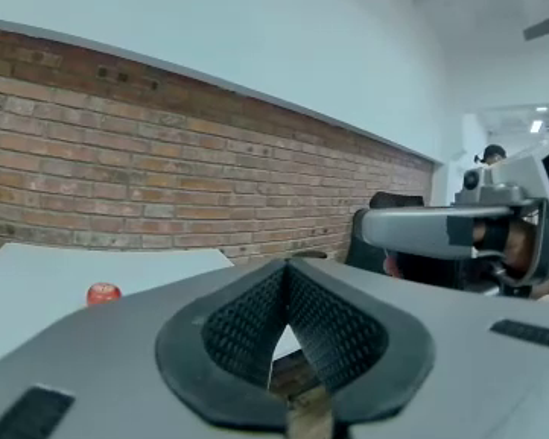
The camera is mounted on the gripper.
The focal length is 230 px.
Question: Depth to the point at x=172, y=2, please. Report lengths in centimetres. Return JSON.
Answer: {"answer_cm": 49.8}

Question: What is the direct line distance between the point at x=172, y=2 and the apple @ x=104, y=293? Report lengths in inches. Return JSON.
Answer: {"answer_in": 33.7}

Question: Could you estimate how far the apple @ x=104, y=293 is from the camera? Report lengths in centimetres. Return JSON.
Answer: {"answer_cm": 43.8}

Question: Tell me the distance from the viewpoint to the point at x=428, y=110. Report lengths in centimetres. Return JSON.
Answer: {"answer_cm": 176.8}

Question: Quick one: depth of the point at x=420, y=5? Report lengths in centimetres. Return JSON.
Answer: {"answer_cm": 138.5}

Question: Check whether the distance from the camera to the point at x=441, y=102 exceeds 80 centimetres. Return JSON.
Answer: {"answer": true}

